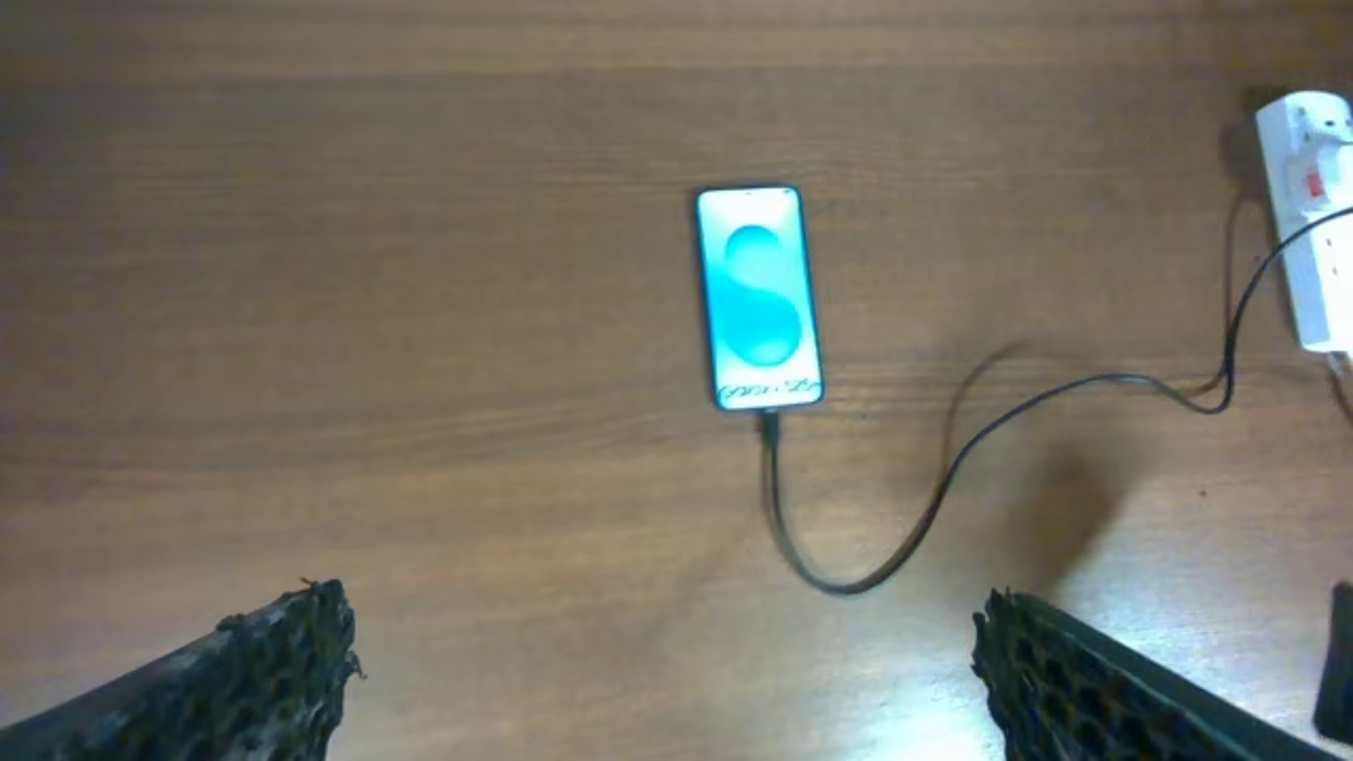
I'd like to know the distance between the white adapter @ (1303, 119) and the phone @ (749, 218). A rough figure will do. approx. 46 cm
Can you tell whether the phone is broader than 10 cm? no
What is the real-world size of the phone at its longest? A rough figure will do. approx. 16 cm
